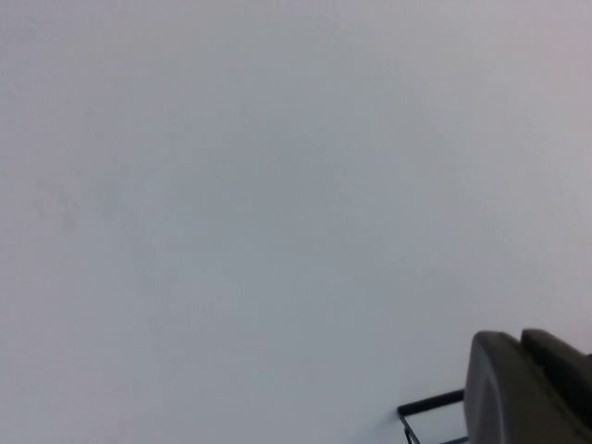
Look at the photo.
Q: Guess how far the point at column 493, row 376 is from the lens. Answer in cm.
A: about 9.8 cm
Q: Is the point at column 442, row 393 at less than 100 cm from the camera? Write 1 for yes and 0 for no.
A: 1
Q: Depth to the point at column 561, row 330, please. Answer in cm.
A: about 58.2 cm
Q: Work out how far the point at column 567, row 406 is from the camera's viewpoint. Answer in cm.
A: about 8.6 cm
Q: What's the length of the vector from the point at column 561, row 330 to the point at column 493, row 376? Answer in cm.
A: about 54.4 cm
